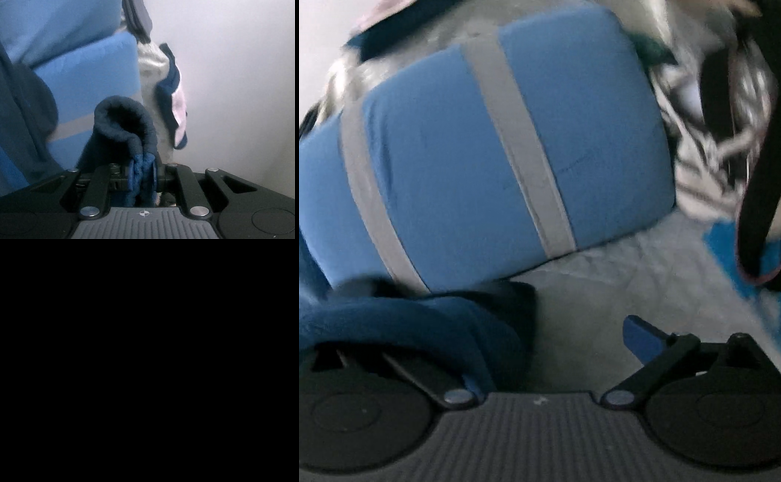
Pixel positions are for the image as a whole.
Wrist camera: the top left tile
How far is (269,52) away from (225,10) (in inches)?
15.13

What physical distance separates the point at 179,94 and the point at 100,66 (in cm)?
31.9

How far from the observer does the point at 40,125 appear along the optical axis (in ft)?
1.173

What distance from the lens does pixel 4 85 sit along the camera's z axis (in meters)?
0.256

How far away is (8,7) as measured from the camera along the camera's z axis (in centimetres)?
21.9

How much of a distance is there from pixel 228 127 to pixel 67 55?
100.0cm

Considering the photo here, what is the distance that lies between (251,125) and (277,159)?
2.789 ft

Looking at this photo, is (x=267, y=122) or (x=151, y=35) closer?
(x=151, y=35)

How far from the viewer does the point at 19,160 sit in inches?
11.52

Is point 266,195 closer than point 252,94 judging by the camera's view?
Yes

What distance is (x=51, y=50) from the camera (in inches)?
13.10

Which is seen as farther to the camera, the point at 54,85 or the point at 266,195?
the point at 54,85

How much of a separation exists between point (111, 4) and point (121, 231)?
0.419 metres

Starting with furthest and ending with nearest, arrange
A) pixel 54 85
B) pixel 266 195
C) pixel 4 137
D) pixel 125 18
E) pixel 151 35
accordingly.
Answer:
1. pixel 151 35
2. pixel 125 18
3. pixel 54 85
4. pixel 4 137
5. pixel 266 195

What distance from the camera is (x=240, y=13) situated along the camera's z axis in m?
0.674

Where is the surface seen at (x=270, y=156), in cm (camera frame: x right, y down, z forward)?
(116.9, 35.6, 144.7)

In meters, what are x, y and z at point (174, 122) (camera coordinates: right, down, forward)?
(0.101, 0.010, 0.698)

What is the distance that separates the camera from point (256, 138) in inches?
48.34

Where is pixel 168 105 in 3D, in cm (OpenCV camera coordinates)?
(7.2, -5.0, 64.4)

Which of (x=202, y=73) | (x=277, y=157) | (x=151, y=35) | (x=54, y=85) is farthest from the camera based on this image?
(x=277, y=157)

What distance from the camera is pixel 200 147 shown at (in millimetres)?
1137

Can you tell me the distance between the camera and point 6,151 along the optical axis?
0.263 metres

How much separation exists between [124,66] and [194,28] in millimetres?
433
